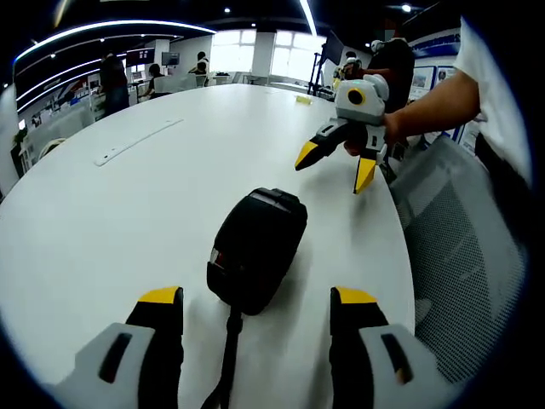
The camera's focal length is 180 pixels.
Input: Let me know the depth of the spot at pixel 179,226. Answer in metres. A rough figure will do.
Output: 0.18 m
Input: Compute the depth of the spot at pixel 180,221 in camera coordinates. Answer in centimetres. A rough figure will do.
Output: 19 cm
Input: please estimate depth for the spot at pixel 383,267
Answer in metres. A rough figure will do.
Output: 0.18 m
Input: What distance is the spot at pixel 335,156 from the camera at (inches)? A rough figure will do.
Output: 15 in
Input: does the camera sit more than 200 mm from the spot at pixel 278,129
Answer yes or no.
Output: yes
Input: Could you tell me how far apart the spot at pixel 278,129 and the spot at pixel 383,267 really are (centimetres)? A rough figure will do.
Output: 43 cm
